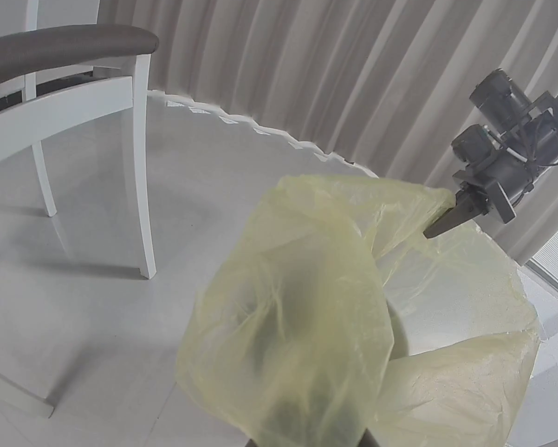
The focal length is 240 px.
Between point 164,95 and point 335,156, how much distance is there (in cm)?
117.0

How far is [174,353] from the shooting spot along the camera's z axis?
391mm

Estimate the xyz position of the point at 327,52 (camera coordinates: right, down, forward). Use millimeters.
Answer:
(216, -855, 1059)

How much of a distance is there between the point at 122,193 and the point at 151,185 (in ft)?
0.32

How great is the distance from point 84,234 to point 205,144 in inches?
26.27

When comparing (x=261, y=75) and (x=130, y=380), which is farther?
(x=261, y=75)

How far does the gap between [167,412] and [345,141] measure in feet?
4.60

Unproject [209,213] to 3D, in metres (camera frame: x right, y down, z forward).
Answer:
(-0.206, -0.033, 0.713)

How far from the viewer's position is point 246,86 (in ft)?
4.24

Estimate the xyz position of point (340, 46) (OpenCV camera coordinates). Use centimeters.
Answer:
(27.8, -87.5, 102.6)

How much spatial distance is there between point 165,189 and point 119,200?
150mm

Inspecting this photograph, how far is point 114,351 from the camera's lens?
356 millimetres

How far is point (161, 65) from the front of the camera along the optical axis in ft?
4.45

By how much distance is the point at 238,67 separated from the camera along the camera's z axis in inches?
47.66

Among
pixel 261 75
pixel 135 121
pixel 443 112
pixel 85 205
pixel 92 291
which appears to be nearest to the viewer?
pixel 135 121

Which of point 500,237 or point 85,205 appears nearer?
point 85,205

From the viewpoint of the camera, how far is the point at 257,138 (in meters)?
1.27

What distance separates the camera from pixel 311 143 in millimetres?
1368

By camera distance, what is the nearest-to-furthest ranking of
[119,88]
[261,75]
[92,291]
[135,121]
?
[119,88], [135,121], [92,291], [261,75]

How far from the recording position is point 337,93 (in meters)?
1.17

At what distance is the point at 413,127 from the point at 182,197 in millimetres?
1126

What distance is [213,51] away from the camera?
1.23 meters

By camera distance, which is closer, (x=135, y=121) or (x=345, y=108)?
(x=135, y=121)
